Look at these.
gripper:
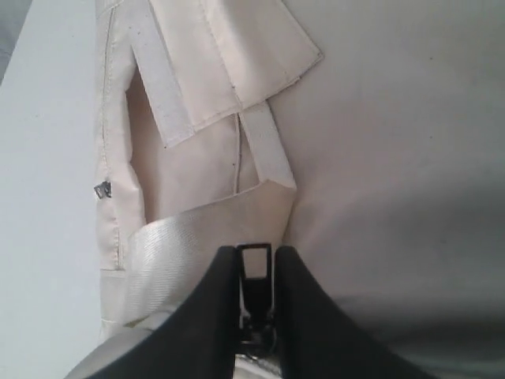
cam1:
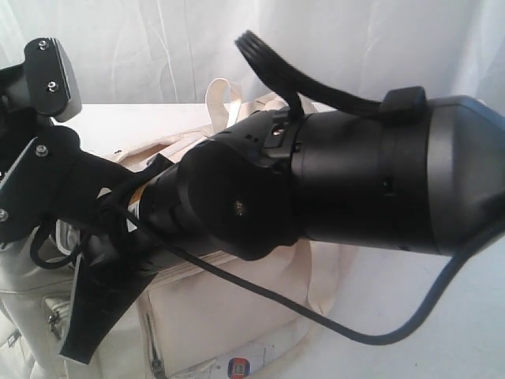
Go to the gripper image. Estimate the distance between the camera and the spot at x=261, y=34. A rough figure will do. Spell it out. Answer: twenty-three centimetres
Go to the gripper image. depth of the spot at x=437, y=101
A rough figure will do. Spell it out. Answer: nineteen centimetres
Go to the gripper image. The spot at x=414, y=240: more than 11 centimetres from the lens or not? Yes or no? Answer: yes
